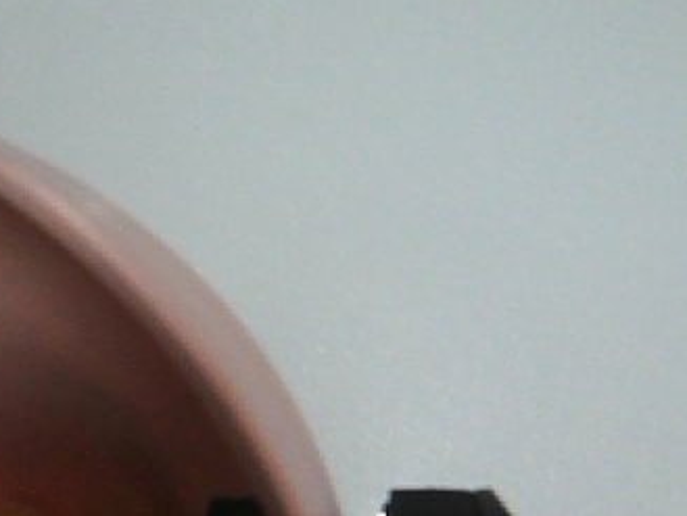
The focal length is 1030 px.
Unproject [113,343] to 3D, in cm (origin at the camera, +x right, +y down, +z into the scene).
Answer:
(-3.3, 1.2, 14.9)

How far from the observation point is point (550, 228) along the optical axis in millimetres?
452

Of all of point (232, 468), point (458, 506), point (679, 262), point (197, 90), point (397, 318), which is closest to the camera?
point (458, 506)

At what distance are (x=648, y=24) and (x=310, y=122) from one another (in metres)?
0.207

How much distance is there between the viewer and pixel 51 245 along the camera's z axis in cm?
14.2

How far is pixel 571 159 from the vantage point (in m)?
0.482

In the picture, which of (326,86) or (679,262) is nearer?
(679,262)

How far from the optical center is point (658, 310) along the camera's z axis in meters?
0.428

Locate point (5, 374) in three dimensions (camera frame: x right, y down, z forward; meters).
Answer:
(-0.050, 0.017, 0.151)

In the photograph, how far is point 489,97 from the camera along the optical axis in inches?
19.89

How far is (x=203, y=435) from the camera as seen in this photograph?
0.484 ft

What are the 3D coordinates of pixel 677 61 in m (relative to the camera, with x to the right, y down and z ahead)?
(0.173, -0.101, 0.542)

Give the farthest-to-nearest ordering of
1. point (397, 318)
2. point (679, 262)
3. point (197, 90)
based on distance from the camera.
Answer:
point (197, 90), point (679, 262), point (397, 318)

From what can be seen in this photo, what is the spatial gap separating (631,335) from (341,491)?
0.142 meters

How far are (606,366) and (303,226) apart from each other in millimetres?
136

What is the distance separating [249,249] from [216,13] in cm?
15.7

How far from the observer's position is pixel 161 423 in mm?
150

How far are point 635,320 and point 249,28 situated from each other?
0.237 m

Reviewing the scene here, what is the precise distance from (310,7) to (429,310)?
19.9cm

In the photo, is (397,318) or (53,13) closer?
(397,318)

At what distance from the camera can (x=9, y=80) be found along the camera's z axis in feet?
1.542

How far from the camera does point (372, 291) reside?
415mm

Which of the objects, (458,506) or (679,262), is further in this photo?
(679,262)
